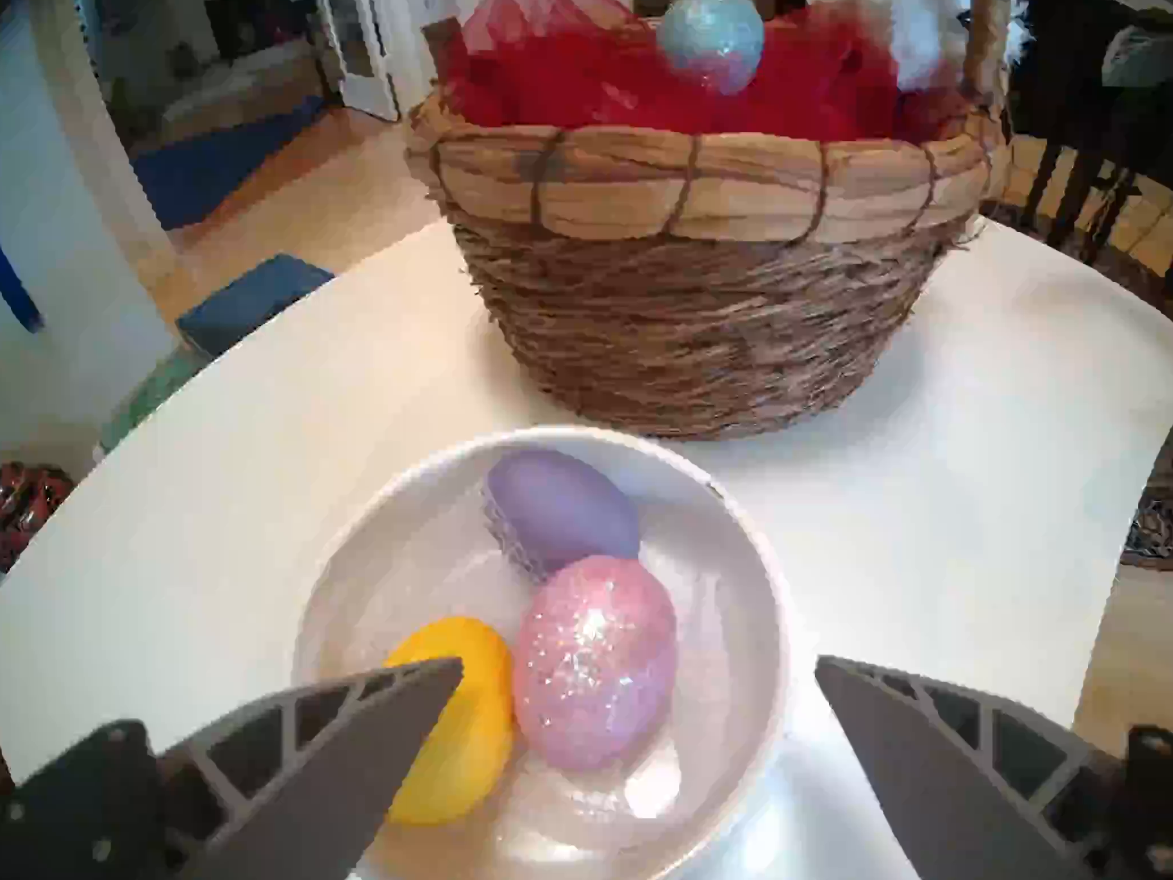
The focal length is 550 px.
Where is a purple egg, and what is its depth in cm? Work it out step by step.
Pixel: (554, 511)
Edges: (488, 525), (622, 493)
Size in the image = √((622 − 488)² + (525 − 493)²) = 138 px
True size ≈ 4.3 cm
Distance from the camera = focal length × true size / size in the image = 550 × 4.3 / 138 = 17.1 cm
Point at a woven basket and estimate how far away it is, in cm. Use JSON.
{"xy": [716, 284], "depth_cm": 16.9}
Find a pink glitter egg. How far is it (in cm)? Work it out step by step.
Pixel: (595, 656)
Edges: (595, 556), (595, 768)
Size in the image = 768 − 556 = 212 px
True size ≈ 5.3 cm
Distance from the camera = focal length × true size / size in the image = 550 × 5.3 / 212 = 13.8 cm
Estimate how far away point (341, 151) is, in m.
2.574
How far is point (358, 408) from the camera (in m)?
0.269
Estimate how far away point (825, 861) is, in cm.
15.4
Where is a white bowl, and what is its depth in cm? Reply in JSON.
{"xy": [554, 848], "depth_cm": 14.5}
